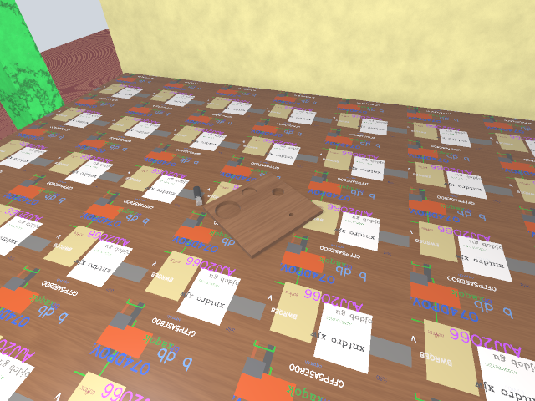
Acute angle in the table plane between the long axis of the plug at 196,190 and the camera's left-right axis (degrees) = 74
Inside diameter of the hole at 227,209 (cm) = 4.8
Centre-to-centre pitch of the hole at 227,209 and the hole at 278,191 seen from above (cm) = 10.5
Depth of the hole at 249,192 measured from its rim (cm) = 0.5
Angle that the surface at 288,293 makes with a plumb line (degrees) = 90
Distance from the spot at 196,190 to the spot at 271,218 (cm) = 16.1
